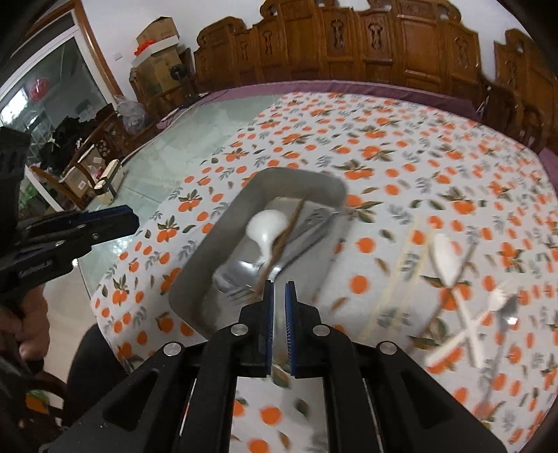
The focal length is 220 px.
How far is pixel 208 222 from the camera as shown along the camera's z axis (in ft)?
1.044

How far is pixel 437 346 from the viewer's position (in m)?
0.142

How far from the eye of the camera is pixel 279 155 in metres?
0.377

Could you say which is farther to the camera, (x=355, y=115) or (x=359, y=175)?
(x=355, y=115)

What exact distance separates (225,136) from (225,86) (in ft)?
4.360

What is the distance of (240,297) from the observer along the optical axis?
0.228 m

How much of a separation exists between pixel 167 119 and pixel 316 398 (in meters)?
1.729

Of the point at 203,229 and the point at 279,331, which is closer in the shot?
the point at 279,331

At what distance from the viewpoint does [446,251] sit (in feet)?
0.601

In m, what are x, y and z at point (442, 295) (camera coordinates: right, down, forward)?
(0.172, 0.063, 0.170)

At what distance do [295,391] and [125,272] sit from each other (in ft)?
1.078

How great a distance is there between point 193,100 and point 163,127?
14.73 inches

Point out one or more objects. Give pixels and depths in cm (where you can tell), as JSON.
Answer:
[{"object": "white spoon", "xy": [265, 223], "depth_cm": 25.5}, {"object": "small wooden box", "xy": [108, 181], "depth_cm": 48.6}, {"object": "white fork", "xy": [488, 307]}, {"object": "grey metal tray", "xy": [195, 289], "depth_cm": 22.4}, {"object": "metal spoon", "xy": [509, 310]}]

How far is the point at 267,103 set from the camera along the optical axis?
1.944 feet

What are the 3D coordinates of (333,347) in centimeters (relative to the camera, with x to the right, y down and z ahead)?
(2.0, 4.1, 6.9)

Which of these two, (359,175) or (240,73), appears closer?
(359,175)

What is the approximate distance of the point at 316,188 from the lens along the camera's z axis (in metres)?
0.260

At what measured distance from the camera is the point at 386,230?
234mm
